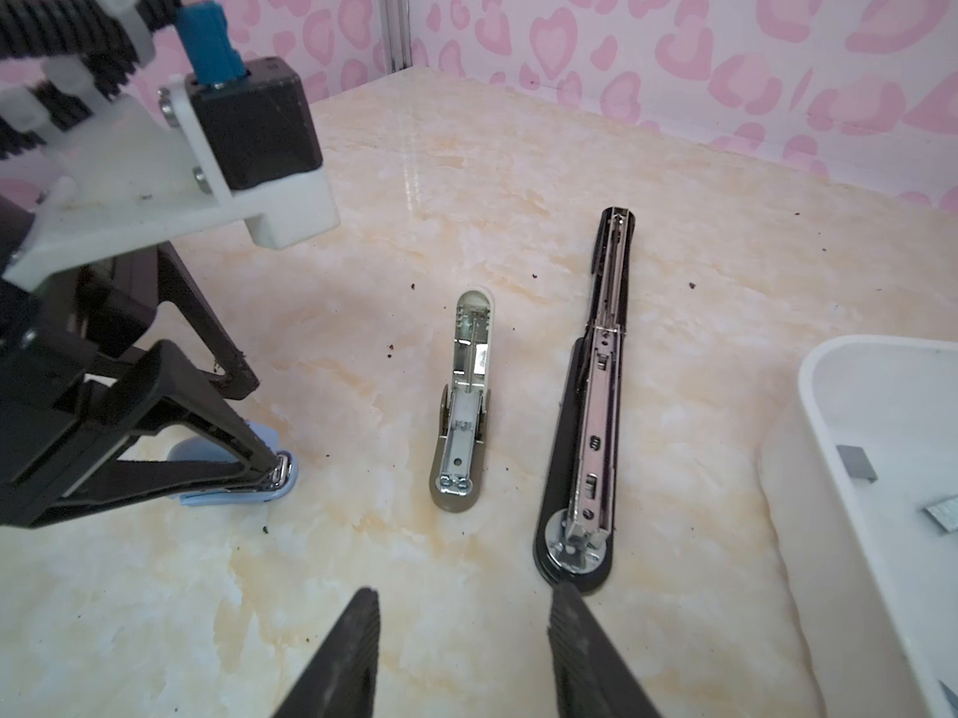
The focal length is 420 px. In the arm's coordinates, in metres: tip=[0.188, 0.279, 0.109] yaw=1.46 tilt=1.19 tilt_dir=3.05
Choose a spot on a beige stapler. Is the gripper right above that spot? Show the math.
Beige stapler: at (463, 418)
Where the gripper would land: (466, 679)
Offset right in the image ≈ 0.000 m
Offset up in the image ≈ 0.110 m
Image right, in the arm's axes = (cos(yaw), sin(yaw)) = (cos(1.46), sin(1.46)) = (0.111, 0.994)
Image up, in the arm's axes = (-sin(yaw), cos(yaw)) = (-0.994, 0.111)
Move = offset right * image right + offset up * image up = 0.000 * (0.111, 0.994) + 0.110 * (-0.994, 0.111) = (-0.109, 0.012) m
Goal = tip + move = (0.188, 0.279) + (-0.109, 0.012) = (0.079, 0.291) m
Distance to move = sqrt((-0.109)^2 + 0.012^2) = 0.110 m
Lined up (within 0.02 m)? 0.110 >= 0.02, so no
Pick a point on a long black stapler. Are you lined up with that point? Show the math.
Long black stapler: at (591, 418)
Where the gripper would land: (466, 679)
Offset right in the image ≈ 0.068 m
Offset up in the image ≈ 0.104 m
Image right, in the arm's axes = (cos(yaw), sin(yaw)) = (cos(1.46), sin(1.46)) = (0.111, 0.994)
Image up, in the arm's axes = (-sin(yaw), cos(yaw)) = (-0.994, 0.111)
Move = offset right * image right + offset up * image up = 0.068 * (0.111, 0.994) + 0.104 * (-0.994, 0.111) = (-0.096, 0.079) m
Goal = tip + move = (0.188, 0.279) + (-0.096, 0.079) = (0.092, 0.358) m
Distance to move = sqrt((-0.096)^2 + 0.079^2) = 0.124 m
Lined up (within 0.02 m)? 0.124 >= 0.02, so no
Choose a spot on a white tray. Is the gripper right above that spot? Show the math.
White tray: at (817, 418)
Where the gripper would land: (466, 679)
Offset right in the image ≈ 0.149 m
Offset up in the image ≈ 0.076 m
Image right, in the arm's axes = (cos(yaw), sin(yaw)) = (cos(1.46), sin(1.46)) = (0.111, 0.994)
Image up, in the arm's axes = (-sin(yaw), cos(yaw)) = (-0.994, 0.111)
Move = offset right * image right + offset up * image up = 0.149 * (0.111, 0.994) + 0.076 * (-0.994, 0.111) = (-0.059, 0.157) m
Goal = tip + move = (0.188, 0.279) + (-0.059, 0.157) = (0.129, 0.436) m
Distance to move = sqrt((-0.059)^2 + 0.157^2) = 0.168 m
Lined up (within 0.02 m)? 0.168 >= 0.02, so no
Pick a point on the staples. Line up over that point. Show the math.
Staples: at (952, 513)
Where the gripper would land: (466, 679)
Offset right in the image ≈ 0.244 m
Offset up in the image ≈ 0.062 m
Image right, in the arm's axes = (cos(yaw), sin(yaw)) = (cos(1.46), sin(1.46)) = (0.111, 0.994)
Image up, in the arm's axes = (-sin(yaw), cos(yaw)) = (-0.994, 0.111)
Move = offset right * image right + offset up * image up = 0.244 * (0.111, 0.994) + 0.062 * (-0.994, 0.111) = (-0.035, 0.249) m
Goal = tip + move = (0.188, 0.279) + (-0.035, 0.249) = (0.153, 0.528) m
Distance to move = sqrt((-0.035)^2 + 0.249^2) = 0.251 m
Lined up to begin with (within 0.02 m)? 0.251 >= 0.02, so no
